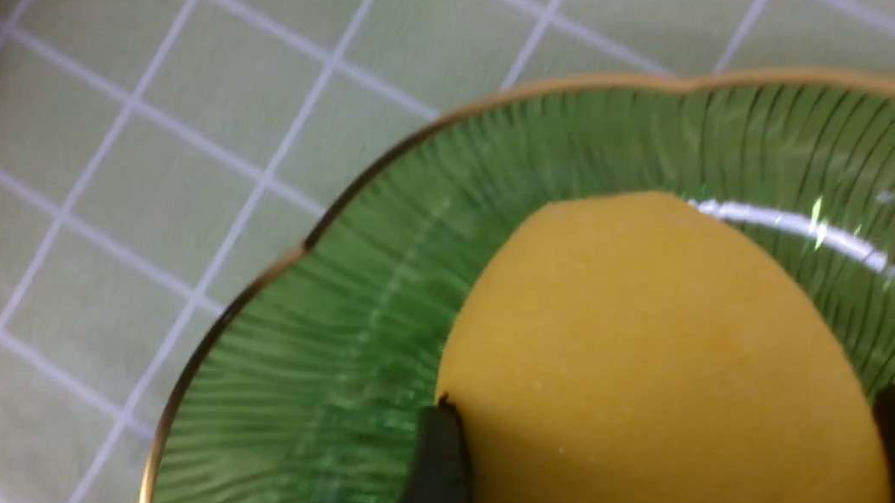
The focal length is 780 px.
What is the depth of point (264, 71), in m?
0.25
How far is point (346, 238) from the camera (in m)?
0.20
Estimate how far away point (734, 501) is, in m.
0.09
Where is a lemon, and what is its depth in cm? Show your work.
Pixel: (654, 381)
Edges: (437, 381), (859, 381)
Apparent span = 859 − 437 = 422 px
Real span ≈ 5.5 cm
Depth = focal length × real span / apparent span = 780 × 5.5 / 422 = 10.2 cm
